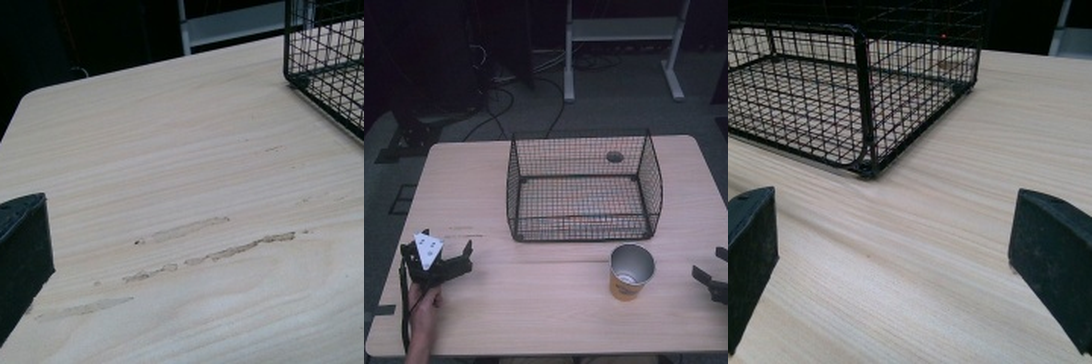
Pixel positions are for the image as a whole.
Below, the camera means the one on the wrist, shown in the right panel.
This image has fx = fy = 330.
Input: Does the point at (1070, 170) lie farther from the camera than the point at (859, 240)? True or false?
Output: True
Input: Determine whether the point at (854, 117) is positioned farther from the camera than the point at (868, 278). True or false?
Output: True
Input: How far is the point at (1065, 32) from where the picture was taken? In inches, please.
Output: Depth: 71.1 inches.
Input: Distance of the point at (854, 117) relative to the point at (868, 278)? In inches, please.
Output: My estimate is 7.5 inches.
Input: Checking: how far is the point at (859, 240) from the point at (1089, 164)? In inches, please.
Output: approx 7.2 inches
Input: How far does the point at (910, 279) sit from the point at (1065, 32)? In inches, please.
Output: 78.1 inches or so.
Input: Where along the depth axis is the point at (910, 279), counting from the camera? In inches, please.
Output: Approximately 6.8 inches.
